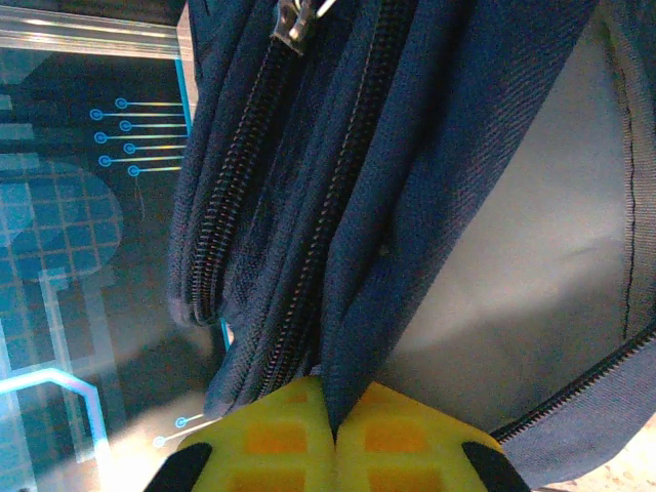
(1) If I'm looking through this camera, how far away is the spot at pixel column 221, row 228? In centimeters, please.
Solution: About 11 centimeters.
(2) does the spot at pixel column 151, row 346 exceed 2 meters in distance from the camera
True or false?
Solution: False.
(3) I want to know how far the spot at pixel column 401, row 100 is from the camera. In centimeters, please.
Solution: About 7 centimeters.
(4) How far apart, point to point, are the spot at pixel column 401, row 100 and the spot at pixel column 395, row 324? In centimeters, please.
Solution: About 4 centimeters.
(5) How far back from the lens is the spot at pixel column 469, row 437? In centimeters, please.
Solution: About 6 centimeters.
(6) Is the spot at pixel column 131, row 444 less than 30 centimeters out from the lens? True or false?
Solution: False.
